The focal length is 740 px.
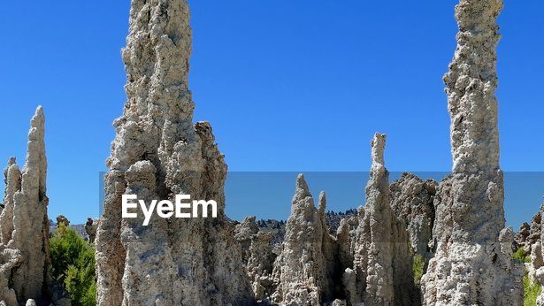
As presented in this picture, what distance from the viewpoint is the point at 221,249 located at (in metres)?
11.5

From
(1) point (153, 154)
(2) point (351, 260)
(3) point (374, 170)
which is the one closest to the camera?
(1) point (153, 154)

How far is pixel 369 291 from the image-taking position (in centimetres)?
1582

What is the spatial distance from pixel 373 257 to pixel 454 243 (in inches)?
170

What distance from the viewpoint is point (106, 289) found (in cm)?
1083

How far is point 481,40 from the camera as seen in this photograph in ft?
40.3

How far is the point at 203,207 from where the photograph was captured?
11.2 m

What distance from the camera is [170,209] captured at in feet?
35.0

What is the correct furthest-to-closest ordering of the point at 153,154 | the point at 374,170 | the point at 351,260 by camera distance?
the point at 351,260
the point at 374,170
the point at 153,154

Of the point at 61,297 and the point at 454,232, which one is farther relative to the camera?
the point at 61,297

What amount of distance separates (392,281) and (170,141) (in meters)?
7.06

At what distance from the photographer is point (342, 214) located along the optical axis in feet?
155

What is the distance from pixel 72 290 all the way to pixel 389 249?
9.46 m

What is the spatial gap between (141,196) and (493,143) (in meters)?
5.66

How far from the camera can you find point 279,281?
62.4 feet

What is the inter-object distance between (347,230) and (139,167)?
1046 cm

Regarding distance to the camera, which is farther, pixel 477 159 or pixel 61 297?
pixel 61 297

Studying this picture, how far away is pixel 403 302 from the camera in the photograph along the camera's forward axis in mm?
16297

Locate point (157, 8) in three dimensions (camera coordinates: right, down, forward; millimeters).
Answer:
(-1771, -2213, 11537)

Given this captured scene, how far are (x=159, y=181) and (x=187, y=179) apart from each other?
19.9 inches

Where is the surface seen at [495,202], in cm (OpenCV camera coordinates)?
(352, 79, 1159)

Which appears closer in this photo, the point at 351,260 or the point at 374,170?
the point at 374,170

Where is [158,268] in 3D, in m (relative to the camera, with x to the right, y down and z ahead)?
(-1.59, 1.63, 10.28)
